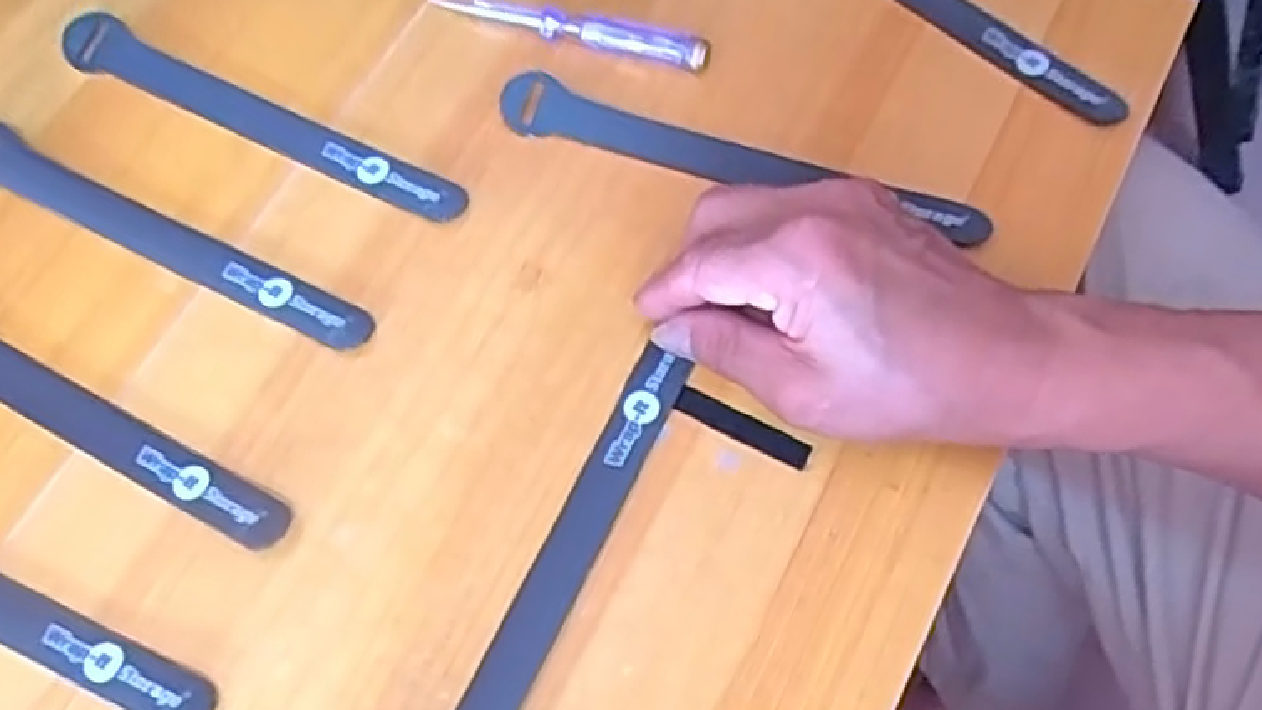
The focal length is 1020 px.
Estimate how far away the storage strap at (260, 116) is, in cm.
42.1
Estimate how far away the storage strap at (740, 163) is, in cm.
40.4
